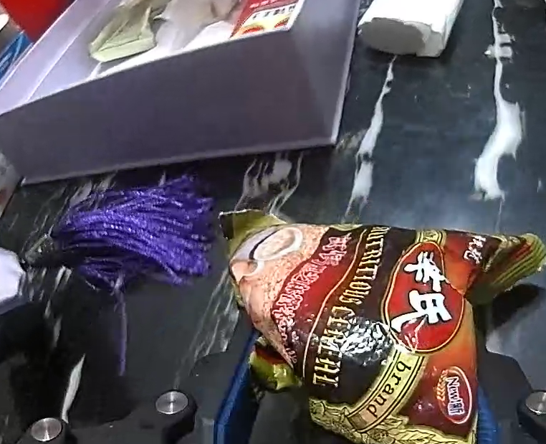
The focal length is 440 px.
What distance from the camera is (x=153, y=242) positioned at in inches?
6.87

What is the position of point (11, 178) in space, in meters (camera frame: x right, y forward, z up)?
(-0.184, 0.268, 0.026)

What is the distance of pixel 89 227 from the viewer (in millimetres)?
171

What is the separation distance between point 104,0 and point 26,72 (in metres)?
0.107

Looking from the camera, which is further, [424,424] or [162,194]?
[162,194]

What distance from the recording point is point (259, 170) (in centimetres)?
19.0

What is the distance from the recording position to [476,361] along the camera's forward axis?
0.273ft

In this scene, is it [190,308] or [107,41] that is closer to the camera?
[190,308]

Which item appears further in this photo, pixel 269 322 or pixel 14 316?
pixel 14 316

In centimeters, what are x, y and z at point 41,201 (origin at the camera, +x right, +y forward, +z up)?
(-14.6, 25.0, 1.1)

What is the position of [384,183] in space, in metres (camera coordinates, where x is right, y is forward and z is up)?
(0.041, 0.161, 0.014)

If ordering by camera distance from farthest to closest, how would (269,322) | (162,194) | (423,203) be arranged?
(162,194), (423,203), (269,322)

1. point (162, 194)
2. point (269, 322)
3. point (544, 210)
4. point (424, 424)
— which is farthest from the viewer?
point (162, 194)

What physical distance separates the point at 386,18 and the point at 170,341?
0.170m

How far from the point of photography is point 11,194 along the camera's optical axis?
0.880 ft

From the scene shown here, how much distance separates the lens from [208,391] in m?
0.089

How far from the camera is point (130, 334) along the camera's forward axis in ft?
0.547

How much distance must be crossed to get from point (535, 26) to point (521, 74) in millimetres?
43

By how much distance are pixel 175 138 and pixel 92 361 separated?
10.4 cm

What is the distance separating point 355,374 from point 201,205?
11.8 cm

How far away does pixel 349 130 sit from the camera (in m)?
0.183

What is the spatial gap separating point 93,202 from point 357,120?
144 mm

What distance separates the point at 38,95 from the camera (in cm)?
27.4
